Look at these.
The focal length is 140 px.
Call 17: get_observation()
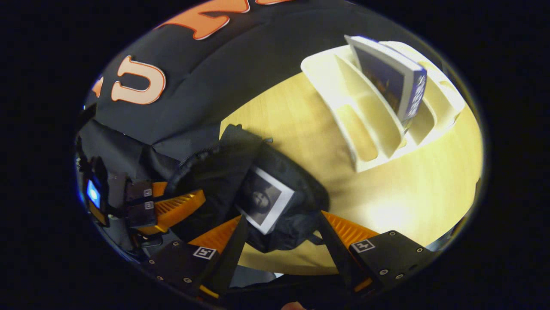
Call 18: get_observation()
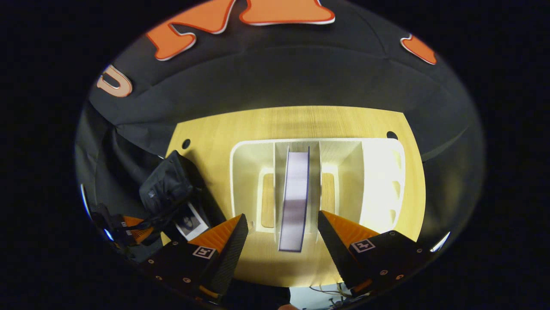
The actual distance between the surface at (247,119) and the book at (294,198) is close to 0.43 metres.
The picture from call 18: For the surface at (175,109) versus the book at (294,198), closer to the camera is the book at (294,198).
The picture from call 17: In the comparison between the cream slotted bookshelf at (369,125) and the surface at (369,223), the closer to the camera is the surface at (369,223).
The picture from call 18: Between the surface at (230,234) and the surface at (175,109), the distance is 0.59 metres.
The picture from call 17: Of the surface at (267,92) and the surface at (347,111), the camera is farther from the surface at (267,92).
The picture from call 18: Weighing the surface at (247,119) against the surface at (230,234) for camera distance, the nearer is the surface at (230,234).
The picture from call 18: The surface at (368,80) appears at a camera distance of 0.25 metres.
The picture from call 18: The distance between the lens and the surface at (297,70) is 0.27 metres.
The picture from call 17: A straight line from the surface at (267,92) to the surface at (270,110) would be 0.13 metres long.
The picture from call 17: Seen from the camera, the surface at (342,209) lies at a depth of 0.28 metres.
